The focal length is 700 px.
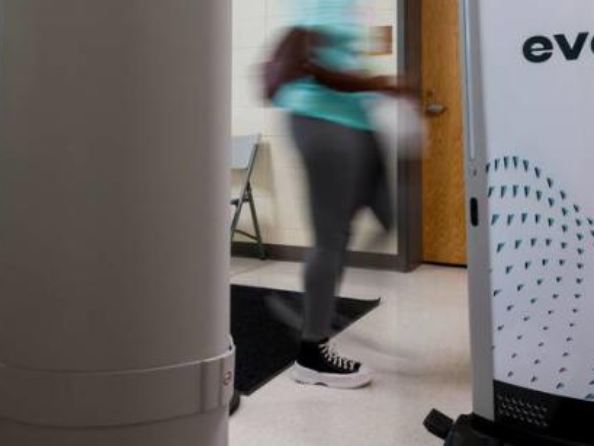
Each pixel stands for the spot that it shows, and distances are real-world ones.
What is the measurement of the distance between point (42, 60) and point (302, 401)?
1798 millimetres

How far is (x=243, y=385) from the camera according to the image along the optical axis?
232 cm

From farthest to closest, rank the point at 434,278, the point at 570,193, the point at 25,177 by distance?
the point at 434,278 > the point at 570,193 > the point at 25,177

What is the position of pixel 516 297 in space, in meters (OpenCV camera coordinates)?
(0.48, 0.16, 1.55)

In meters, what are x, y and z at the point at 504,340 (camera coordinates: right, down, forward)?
(0.46, 0.26, 1.58)

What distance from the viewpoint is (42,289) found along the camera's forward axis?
595 millimetres

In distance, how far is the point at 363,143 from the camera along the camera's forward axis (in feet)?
7.22

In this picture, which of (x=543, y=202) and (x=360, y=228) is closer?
(x=543, y=202)

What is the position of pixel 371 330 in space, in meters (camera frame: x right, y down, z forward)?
(0.31, 0.44, 2.98)

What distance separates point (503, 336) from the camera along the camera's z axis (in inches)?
62.1

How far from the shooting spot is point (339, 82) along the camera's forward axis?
2.14m

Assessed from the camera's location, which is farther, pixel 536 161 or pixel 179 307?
pixel 536 161

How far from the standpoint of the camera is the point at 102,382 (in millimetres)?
589

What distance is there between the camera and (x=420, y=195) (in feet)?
14.1

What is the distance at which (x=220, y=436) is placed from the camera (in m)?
0.67

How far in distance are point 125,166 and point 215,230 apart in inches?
4.2

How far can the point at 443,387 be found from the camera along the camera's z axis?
235cm

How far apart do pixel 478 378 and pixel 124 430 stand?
1190 mm

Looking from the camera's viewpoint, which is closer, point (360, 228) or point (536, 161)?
point (536, 161)

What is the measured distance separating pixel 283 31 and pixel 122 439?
1807 mm

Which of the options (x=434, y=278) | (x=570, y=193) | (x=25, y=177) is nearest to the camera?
(x=25, y=177)

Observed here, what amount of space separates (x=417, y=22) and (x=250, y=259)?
1.82 m

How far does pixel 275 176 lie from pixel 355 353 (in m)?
2.05
